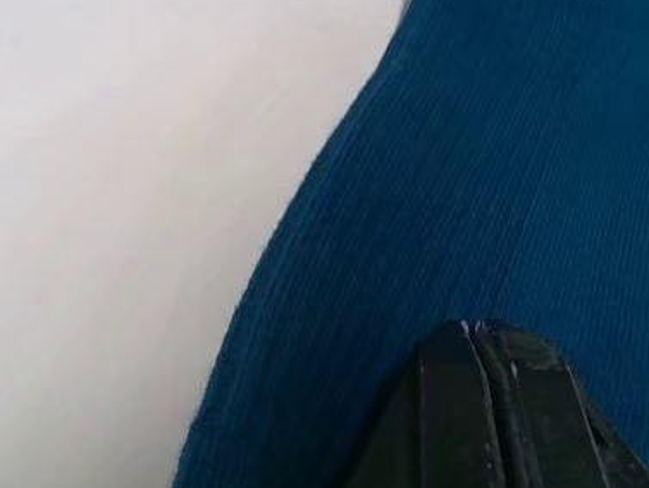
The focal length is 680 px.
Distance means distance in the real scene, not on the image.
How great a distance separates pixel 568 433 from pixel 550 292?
4.2 cm

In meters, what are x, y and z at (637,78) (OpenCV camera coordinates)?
(0.061, -0.032, 0.126)

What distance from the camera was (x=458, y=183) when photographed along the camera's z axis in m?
0.11

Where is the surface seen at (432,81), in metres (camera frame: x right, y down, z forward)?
(0.019, -0.027, 0.115)

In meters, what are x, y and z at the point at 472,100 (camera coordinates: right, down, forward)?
(0.026, -0.025, 0.116)

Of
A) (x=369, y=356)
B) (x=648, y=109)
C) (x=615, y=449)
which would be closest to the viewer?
(x=615, y=449)

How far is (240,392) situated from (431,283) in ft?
0.10

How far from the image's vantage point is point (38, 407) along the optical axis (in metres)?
0.09

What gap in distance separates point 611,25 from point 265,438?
0.10 meters

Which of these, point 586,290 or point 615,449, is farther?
point 586,290

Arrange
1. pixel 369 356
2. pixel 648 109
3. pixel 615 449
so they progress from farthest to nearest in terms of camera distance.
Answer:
pixel 648 109
pixel 369 356
pixel 615 449

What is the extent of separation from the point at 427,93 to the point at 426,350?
0.05 metres

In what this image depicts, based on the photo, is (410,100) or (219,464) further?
(410,100)

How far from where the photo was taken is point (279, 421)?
0.08m

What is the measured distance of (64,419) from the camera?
0.09 meters

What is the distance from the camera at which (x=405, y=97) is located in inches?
4.40

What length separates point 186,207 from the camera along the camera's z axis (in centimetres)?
11.2

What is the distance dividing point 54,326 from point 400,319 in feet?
0.16

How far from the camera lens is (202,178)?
115mm

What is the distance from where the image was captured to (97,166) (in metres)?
0.11

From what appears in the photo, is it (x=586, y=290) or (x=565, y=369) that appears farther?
(x=586, y=290)

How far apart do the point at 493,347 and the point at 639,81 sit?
79 mm

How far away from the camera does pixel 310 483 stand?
0.08m
